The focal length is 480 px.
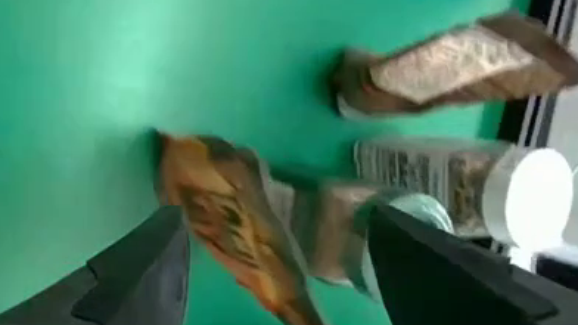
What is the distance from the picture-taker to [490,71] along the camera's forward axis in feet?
0.666

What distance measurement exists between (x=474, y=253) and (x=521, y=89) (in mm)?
145

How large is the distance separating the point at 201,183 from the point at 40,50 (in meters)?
0.098

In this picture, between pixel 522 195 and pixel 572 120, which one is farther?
pixel 572 120

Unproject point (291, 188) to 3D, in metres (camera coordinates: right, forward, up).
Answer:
(0.000, 0.226, -0.012)

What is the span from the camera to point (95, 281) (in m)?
0.068

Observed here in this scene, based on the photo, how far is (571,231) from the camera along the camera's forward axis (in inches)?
76.07

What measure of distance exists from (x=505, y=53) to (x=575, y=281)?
67.83 inches

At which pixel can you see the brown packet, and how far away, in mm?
[241, 229], 168 mm

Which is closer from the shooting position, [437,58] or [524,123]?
[437,58]

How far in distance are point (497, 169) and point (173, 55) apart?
0.161 metres

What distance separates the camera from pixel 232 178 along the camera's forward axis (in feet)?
0.554

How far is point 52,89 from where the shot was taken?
0.677 ft

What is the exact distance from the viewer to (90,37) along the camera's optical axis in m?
0.212

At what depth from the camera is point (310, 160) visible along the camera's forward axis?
282mm

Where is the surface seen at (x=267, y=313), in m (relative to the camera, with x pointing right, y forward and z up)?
(-0.013, 0.278, -0.087)

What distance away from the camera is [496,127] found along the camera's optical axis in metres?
0.359

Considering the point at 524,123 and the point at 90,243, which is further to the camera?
the point at 524,123
